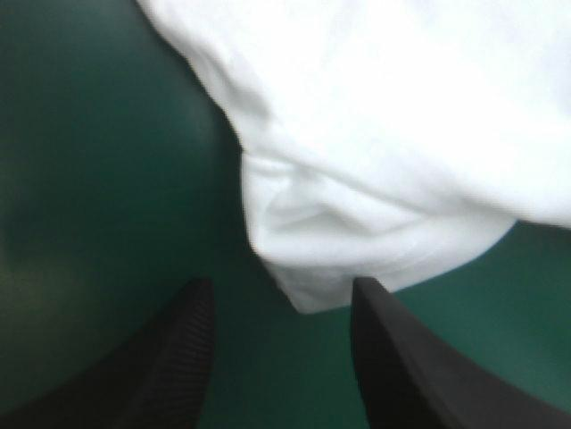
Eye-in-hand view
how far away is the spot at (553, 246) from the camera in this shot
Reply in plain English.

About 15.9 cm from the camera.

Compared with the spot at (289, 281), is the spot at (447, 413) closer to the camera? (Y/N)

Y.

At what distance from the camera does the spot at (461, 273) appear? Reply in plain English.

It's 15.2 cm away.

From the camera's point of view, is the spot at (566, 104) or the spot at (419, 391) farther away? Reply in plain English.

The farther one is the spot at (566, 104).

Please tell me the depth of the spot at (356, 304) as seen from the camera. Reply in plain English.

It's roughly 11.2 cm from the lens.

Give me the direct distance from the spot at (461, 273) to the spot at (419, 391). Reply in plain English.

Somewhere around 9.3 cm.

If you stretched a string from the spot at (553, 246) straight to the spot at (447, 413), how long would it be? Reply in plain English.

The distance is about 12.4 cm.

